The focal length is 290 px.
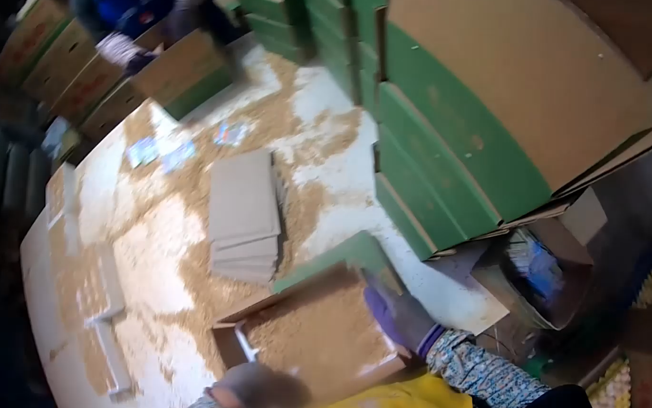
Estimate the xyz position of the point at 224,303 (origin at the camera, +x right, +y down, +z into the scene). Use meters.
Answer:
(-0.268, 0.260, 0.708)

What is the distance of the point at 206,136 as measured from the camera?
83.6cm

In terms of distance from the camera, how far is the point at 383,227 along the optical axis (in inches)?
26.70

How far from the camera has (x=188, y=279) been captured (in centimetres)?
72.9

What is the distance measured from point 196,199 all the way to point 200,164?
0.356 feet

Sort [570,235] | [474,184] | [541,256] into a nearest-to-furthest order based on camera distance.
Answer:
[474,184] → [570,235] → [541,256]

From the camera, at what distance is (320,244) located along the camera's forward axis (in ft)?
2.298

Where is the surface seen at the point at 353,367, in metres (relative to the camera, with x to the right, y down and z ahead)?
(0.047, 0.287, 0.454)

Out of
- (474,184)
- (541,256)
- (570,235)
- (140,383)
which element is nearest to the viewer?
(474,184)

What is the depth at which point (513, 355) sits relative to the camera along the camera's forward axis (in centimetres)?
110.8

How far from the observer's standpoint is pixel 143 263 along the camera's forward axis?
776mm

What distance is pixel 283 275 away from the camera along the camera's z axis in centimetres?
67.9

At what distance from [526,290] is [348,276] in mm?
458

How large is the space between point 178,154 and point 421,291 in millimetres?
811

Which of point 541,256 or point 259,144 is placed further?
point 259,144

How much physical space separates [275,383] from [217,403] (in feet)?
0.553

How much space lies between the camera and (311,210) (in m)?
0.726

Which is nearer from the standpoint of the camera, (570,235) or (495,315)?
(570,235)

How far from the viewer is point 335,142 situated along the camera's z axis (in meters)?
0.768

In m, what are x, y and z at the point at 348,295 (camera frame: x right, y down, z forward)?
(0.038, 0.158, 0.489)

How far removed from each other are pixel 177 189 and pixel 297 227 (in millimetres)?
409

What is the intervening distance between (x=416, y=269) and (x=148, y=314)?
798mm
